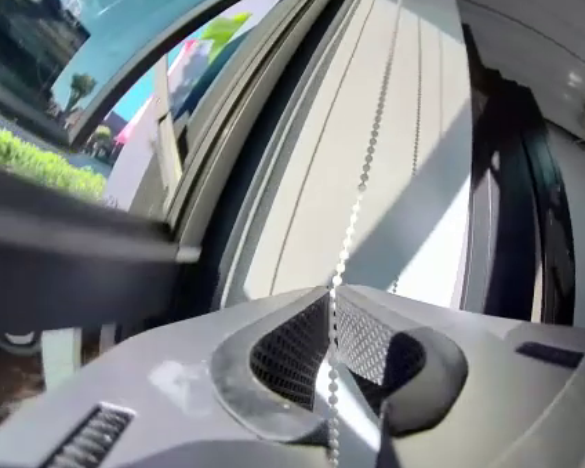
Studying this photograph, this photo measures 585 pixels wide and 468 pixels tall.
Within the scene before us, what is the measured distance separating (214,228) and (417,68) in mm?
376

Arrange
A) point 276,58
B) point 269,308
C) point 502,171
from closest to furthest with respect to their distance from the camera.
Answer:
point 269,308 < point 276,58 < point 502,171

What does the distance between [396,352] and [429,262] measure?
0.585 ft

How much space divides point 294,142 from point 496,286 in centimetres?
36.4

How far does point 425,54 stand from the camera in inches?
8.73

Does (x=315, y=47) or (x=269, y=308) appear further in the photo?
(x=315, y=47)

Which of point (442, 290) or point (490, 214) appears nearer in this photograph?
point (442, 290)

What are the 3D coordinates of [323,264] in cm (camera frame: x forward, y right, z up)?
(23.3, 3.4, -3.4)

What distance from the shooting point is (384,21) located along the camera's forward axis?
24.3cm

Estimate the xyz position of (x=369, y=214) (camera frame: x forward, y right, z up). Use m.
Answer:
(0.226, 0.086, 0.020)

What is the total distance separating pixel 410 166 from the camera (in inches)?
8.58

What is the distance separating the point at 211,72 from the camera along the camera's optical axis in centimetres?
34.9

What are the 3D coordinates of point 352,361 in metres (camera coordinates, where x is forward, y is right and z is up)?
(0.102, 0.029, -0.067)

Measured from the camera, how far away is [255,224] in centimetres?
25.4

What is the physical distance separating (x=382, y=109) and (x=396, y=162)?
82 millimetres

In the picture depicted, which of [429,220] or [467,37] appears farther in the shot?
[467,37]

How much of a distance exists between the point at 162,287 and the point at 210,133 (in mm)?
166

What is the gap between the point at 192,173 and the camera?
0.643 feet

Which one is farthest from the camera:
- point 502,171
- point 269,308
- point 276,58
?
point 502,171

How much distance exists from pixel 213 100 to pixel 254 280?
0.827 ft

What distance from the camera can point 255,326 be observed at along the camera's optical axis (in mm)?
75

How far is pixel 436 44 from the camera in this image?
0.715ft

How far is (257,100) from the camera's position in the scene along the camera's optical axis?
20.5 cm
